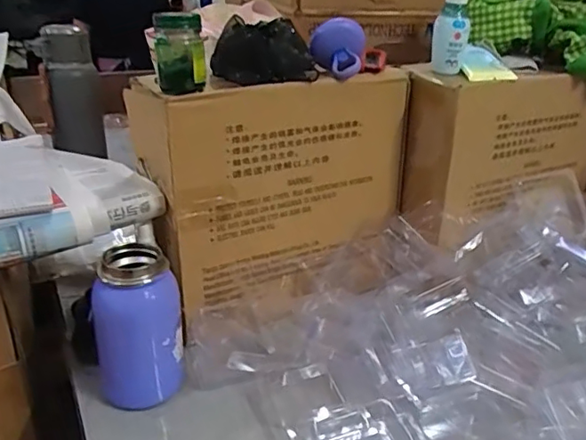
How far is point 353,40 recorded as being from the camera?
0.604 metres

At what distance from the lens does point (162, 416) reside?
53.3 cm

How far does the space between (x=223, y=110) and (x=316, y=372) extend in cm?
26.7

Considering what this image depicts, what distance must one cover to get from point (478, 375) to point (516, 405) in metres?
0.042

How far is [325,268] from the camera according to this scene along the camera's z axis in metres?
0.674

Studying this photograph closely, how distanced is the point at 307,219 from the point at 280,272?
2.71 inches

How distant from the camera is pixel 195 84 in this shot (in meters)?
0.523

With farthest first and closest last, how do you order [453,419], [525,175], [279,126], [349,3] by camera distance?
[349,3], [525,175], [279,126], [453,419]

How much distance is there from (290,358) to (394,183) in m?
0.242

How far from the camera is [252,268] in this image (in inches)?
24.59

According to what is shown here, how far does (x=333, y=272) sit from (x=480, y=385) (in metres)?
0.221

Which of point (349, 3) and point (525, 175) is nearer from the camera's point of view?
point (525, 175)

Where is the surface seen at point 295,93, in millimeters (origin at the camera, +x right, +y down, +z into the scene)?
(3, -128, 572)

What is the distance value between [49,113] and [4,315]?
47.7cm

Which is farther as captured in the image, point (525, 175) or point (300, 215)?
point (525, 175)

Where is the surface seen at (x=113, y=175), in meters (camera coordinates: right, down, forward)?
(-0.193, -0.047, 0.619)

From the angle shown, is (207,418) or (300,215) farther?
(300,215)

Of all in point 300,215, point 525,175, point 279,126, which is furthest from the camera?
point 525,175

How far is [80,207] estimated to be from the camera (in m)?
0.537

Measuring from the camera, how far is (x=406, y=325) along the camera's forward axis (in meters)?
0.593

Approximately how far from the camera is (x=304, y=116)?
0.582 meters

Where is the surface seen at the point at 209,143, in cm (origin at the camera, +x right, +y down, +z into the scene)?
(-7.9, -7.2, 54.1)

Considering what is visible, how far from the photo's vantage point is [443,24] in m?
0.614
